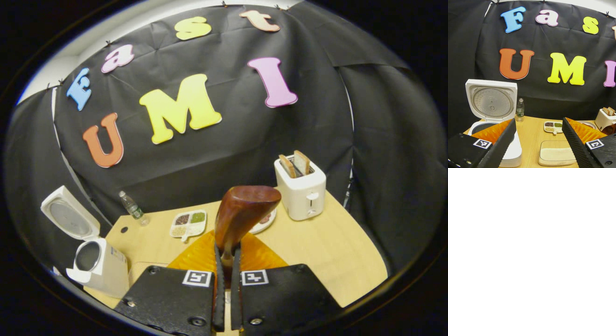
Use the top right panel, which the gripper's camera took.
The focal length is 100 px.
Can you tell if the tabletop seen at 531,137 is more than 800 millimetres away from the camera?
no
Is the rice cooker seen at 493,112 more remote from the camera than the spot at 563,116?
no
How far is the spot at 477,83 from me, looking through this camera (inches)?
15.1 inches
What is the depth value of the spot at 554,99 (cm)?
88.0 centimetres
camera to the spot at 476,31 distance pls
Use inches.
30.3 inches
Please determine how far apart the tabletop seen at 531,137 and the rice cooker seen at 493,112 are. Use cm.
30.4 centimetres
